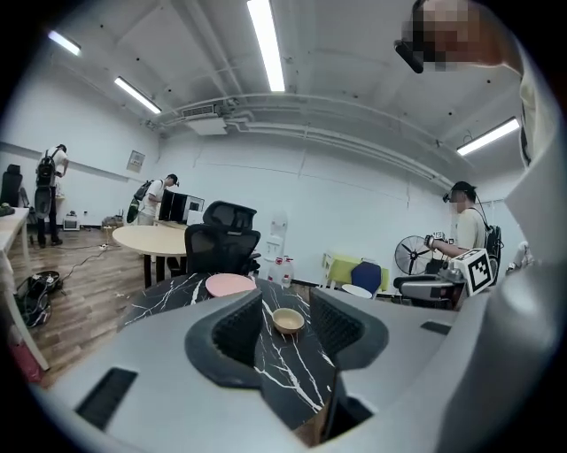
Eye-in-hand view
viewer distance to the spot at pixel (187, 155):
279 centimetres
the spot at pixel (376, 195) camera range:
235 centimetres
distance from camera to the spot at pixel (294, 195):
249 centimetres
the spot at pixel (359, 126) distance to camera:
208 centimetres
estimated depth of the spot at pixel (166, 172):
284 centimetres
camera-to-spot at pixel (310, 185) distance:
247 centimetres
